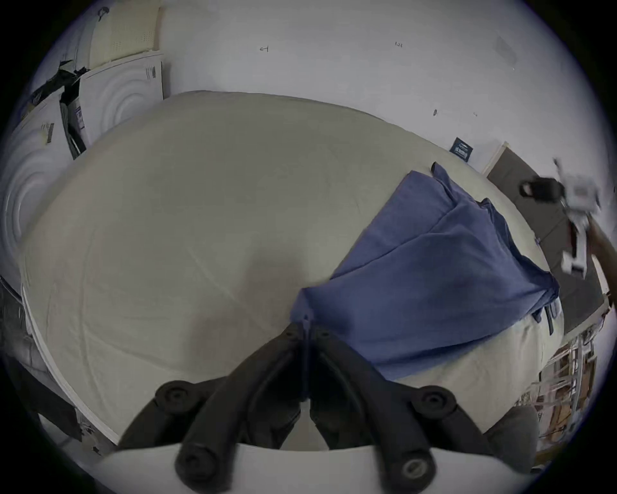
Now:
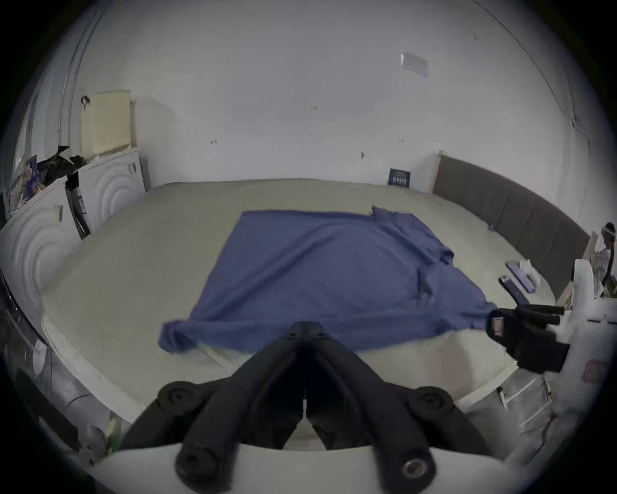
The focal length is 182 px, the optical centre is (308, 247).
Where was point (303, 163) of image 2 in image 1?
[371, 97]
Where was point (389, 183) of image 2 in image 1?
[451, 151]
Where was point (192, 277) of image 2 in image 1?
[278, 218]
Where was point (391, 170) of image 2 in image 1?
[457, 139]
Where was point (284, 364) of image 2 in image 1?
on the gripper
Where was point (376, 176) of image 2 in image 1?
[440, 138]
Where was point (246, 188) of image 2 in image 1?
[305, 105]
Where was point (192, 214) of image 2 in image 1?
[240, 118]
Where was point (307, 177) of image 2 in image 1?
[370, 114]
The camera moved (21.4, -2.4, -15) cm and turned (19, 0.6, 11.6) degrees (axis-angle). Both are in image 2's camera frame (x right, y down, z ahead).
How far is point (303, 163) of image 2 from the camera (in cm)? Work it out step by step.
Same point in image 1: (371, 97)
Lens distortion: too large to triangulate
Depth by eye: about 108.4 cm
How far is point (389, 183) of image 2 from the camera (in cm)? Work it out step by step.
Same point in image 1: (451, 151)
Lens distortion: too large to triangulate
Depth by eye: about 117.7 cm
